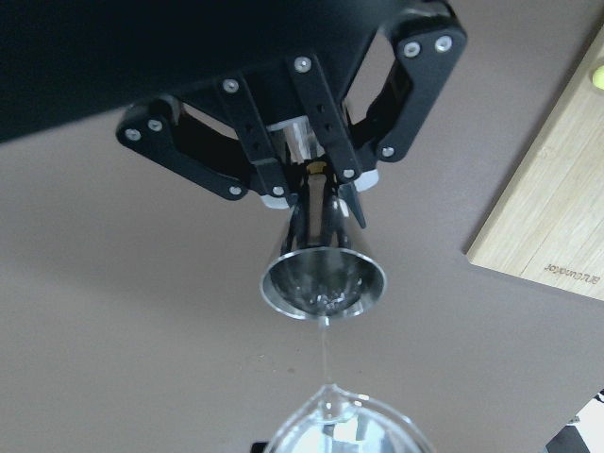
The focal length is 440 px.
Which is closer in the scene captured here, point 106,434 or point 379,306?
point 379,306

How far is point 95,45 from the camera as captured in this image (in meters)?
0.07

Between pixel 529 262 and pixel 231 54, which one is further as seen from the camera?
pixel 529 262

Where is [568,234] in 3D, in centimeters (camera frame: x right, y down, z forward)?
(28.9, 1.0, 47.4)

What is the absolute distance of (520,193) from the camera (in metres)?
0.45

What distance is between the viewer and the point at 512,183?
0.45m

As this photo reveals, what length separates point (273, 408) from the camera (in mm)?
655

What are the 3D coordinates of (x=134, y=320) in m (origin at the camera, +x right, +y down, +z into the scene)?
(-0.219, 0.124, 0.567)

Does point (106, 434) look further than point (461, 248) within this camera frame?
Yes

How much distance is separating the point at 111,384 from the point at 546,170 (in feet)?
2.05

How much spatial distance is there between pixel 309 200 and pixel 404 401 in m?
0.55

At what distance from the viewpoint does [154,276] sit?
0.53m

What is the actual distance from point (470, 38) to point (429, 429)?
0.57m

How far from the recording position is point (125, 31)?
0.212 ft

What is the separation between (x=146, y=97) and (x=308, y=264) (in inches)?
4.41

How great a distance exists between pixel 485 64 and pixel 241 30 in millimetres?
398

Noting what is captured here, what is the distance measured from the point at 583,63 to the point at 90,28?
17.73 inches

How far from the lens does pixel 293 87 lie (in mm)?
161

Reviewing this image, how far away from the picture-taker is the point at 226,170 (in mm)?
191

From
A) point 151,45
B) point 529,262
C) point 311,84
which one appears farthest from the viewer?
point 529,262

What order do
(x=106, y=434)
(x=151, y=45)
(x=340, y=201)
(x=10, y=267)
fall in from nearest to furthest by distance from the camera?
(x=151, y=45) → (x=340, y=201) → (x=10, y=267) → (x=106, y=434)

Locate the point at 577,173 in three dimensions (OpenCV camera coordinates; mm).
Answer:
(276, -52, 438)

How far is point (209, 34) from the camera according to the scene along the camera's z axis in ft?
0.22
